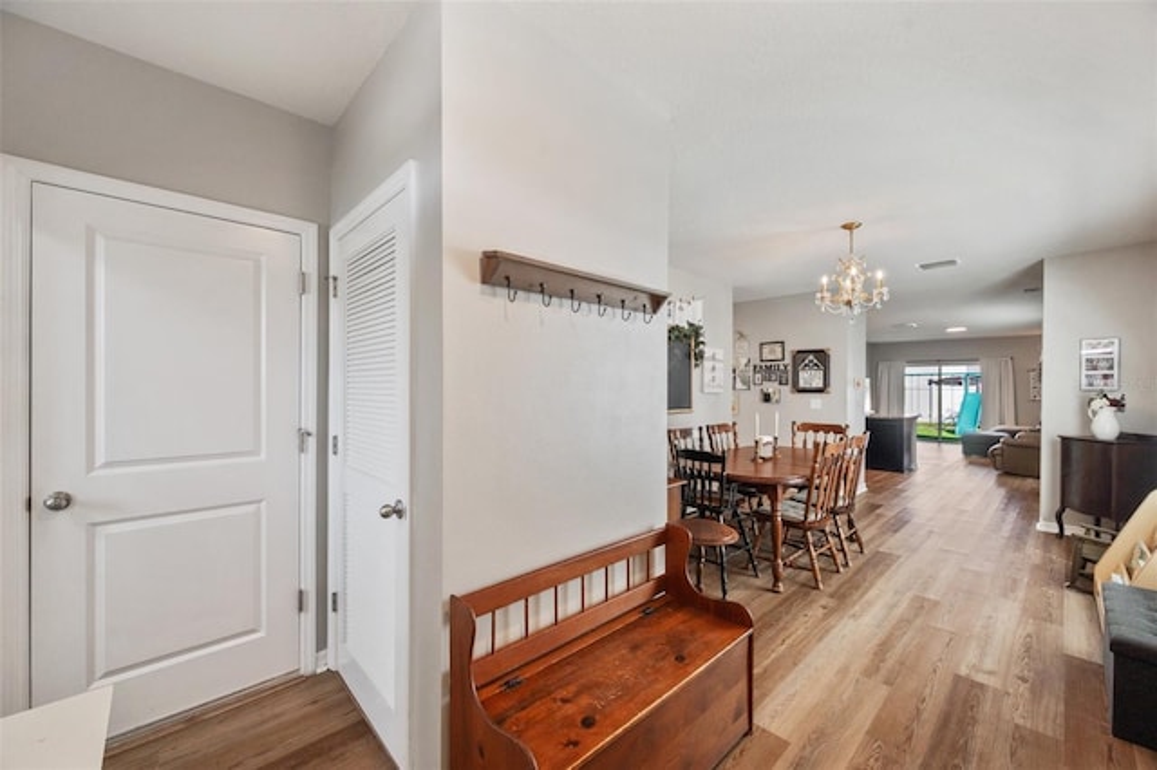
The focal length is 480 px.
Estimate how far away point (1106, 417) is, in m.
3.838
